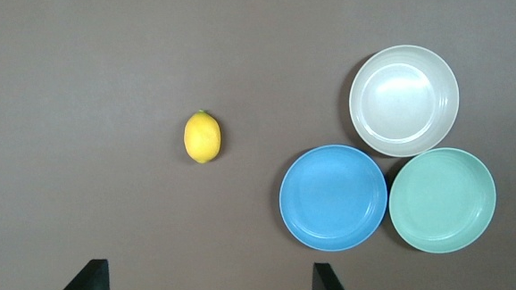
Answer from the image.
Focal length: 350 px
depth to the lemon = 56.6 cm
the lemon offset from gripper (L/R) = 4.2 cm to the left
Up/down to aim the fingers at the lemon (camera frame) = up
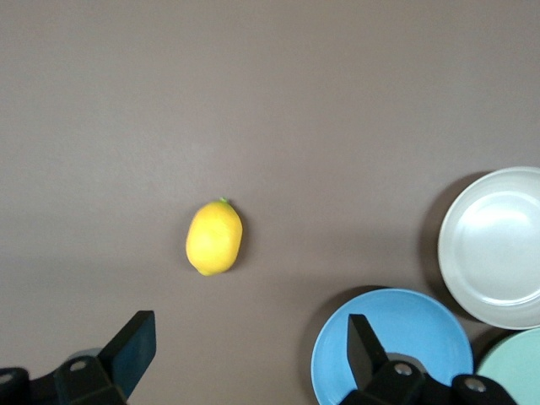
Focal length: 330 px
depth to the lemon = 34.8 cm
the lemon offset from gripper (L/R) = 5.1 cm to the left
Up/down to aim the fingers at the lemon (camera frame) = up
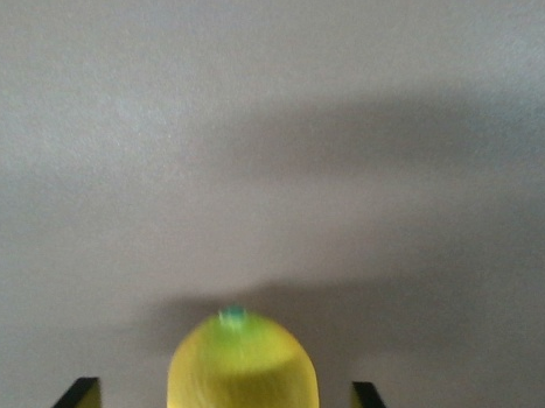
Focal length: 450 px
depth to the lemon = 15.0 cm
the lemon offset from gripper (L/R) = 0.6 cm to the right
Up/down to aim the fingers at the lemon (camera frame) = up
